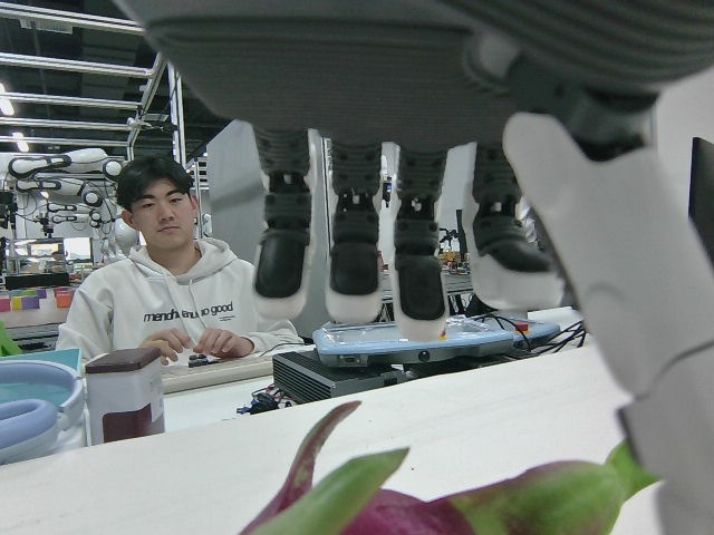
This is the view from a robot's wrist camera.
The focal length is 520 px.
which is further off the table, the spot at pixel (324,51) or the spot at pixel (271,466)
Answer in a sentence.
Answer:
Of the spot at pixel (324,51) and the spot at pixel (271,466), the spot at pixel (324,51) is higher.
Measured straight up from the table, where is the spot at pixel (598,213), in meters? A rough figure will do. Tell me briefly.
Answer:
The spot at pixel (598,213) is 0.18 m above the table.
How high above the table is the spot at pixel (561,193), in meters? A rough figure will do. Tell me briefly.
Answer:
The spot at pixel (561,193) is 0.18 m above the table.
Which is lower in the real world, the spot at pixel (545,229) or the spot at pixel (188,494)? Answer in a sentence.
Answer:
Of the spot at pixel (545,229) and the spot at pixel (188,494), the spot at pixel (188,494) is lower.
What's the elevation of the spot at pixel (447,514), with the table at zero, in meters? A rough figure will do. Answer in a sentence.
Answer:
Measured up from the table, the spot at pixel (447,514) is at 0.09 m.
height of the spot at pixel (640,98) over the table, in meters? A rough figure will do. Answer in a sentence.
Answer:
Measured up from the table, the spot at pixel (640,98) is at 0.19 m.
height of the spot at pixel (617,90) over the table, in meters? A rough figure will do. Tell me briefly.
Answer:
The spot at pixel (617,90) is 0.20 m above the table.
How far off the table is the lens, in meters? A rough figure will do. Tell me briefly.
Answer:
The lens's height over the table is 0.18 m.
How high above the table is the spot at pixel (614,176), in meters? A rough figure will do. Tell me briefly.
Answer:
The spot at pixel (614,176) is 0.18 m above the table.
